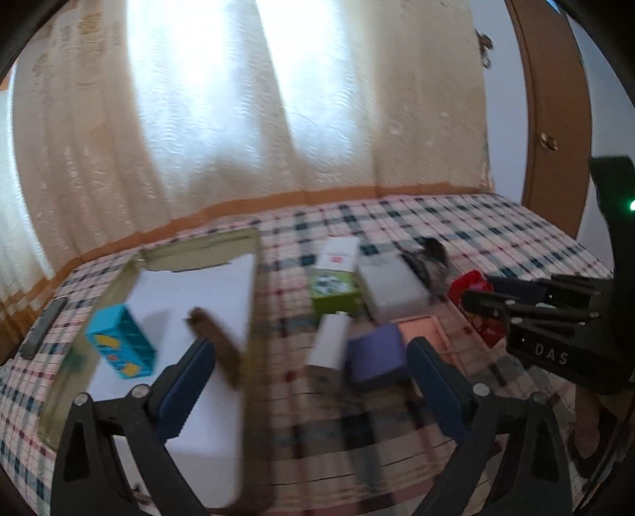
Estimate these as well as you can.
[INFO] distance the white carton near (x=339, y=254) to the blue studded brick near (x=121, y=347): 24cm
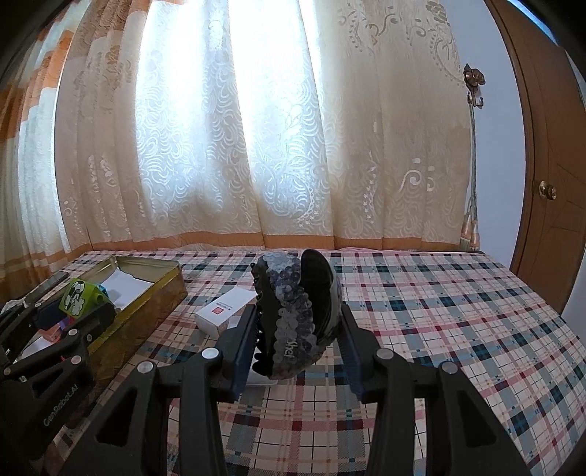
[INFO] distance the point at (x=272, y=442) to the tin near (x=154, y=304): 21cm
